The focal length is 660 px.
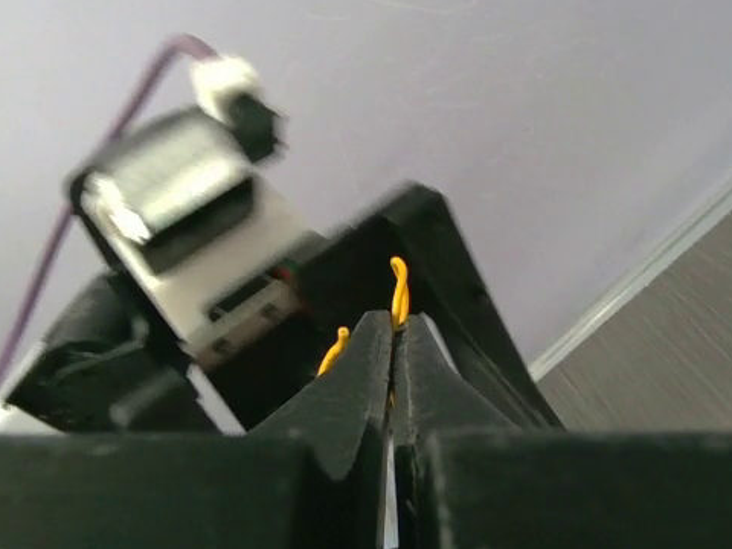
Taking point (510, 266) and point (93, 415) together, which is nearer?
point (93, 415)

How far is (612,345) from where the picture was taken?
0.628 metres

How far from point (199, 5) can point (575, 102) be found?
1.222 ft

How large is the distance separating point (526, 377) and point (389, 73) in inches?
17.90

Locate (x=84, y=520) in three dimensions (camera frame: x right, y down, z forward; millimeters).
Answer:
(-13, 12, 33)

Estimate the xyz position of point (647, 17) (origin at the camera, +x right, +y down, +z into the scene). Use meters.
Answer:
(0.278, -0.254, 0.624)

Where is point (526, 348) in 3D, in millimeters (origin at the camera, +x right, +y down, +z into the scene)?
(192, 87, 777)

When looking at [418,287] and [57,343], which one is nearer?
[418,287]

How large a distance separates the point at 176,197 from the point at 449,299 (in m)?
0.097

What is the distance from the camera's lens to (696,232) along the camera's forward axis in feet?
2.090

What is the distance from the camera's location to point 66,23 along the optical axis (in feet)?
1.870

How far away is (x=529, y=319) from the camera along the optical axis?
75.8 centimetres

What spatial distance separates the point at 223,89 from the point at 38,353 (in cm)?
18.4

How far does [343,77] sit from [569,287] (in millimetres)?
349

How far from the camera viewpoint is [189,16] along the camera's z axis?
0.578 meters

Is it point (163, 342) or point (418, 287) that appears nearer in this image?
point (418, 287)

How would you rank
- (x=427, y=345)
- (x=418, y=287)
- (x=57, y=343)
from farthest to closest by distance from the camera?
(x=57, y=343)
(x=418, y=287)
(x=427, y=345)

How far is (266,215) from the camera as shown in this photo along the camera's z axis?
0.245m

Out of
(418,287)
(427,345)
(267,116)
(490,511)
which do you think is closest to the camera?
(490,511)

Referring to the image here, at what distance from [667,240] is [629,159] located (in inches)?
3.94

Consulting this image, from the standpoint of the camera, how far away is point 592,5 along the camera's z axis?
613 mm

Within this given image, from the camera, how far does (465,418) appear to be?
0.085 metres

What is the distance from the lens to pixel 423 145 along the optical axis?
2.146ft
